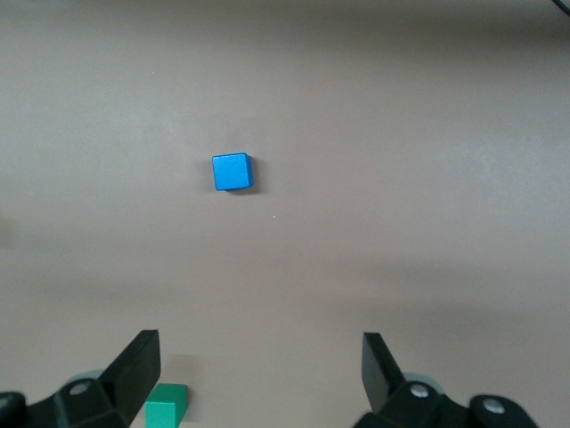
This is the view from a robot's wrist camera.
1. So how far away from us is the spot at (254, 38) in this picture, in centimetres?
52.2
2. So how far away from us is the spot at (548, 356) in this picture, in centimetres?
55.4
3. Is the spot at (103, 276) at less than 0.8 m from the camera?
Yes.
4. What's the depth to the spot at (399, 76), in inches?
20.5
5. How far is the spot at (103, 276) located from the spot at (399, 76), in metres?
0.568
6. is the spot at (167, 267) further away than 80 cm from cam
No.
